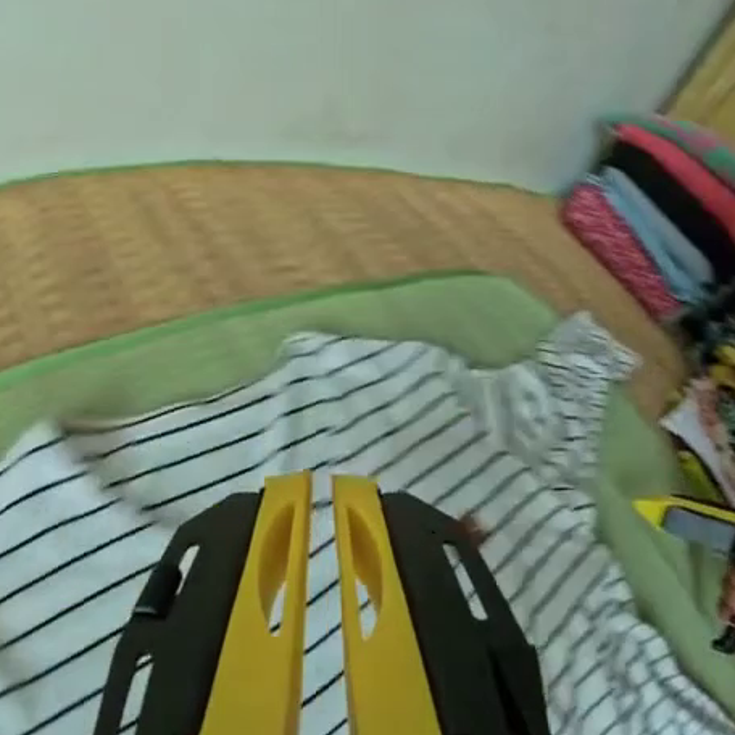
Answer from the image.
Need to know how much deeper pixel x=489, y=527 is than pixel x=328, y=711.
Pixel x=489, y=527 is 16.8 cm farther back.
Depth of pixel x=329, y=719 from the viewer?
Close to 27.9 cm.
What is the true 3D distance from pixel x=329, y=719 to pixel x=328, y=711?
Roughly 0.8 cm in a straight line.
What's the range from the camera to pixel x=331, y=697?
Depth: 29.0 cm.
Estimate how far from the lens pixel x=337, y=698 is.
Around 28.9 cm.
